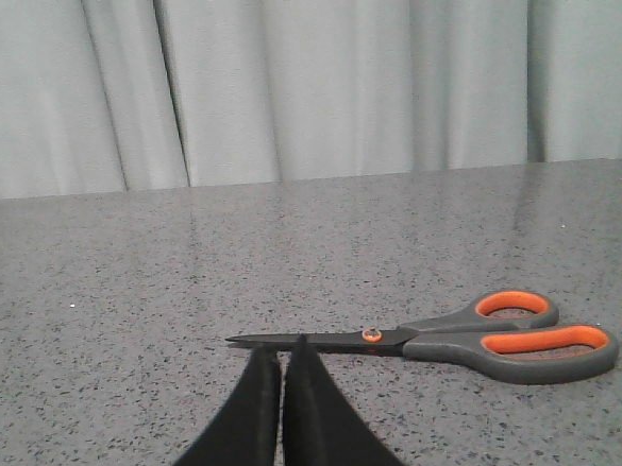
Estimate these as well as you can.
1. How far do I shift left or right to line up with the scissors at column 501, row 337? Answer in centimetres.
right: 11.5
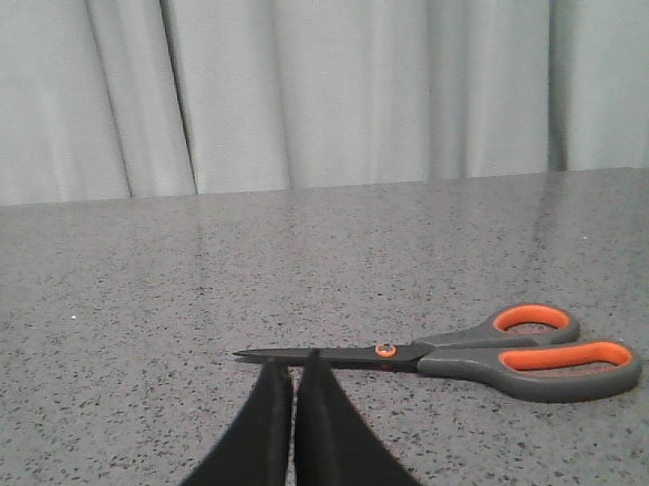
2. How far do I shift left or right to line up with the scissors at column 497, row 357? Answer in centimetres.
right: 10.2
